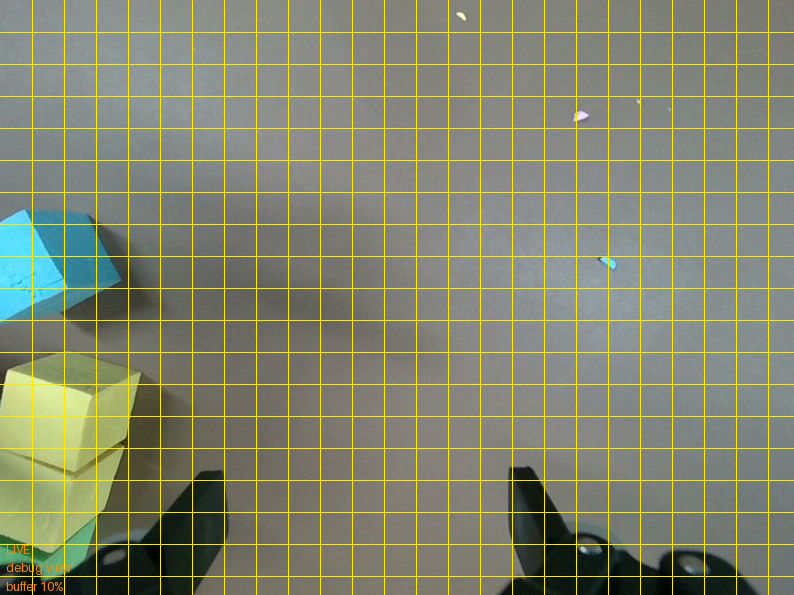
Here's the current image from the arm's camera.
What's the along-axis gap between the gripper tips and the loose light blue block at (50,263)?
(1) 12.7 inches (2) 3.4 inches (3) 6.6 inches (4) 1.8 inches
(3) 6.6 inches
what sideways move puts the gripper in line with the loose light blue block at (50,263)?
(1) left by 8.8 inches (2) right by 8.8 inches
(1) left by 8.8 inches
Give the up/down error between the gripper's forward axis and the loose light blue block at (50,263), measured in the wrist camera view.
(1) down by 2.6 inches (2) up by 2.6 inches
(2) up by 2.6 inches
